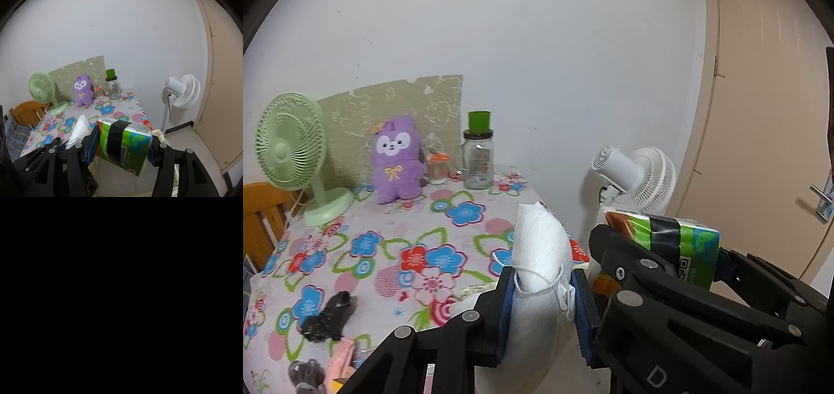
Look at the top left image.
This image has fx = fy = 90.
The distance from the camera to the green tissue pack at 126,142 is 8.5 cm.
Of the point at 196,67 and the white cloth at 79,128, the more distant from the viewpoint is the point at 196,67.
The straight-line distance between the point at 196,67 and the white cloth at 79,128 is 105.4 cm.
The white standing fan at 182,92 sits 55.6 cm from the camera.
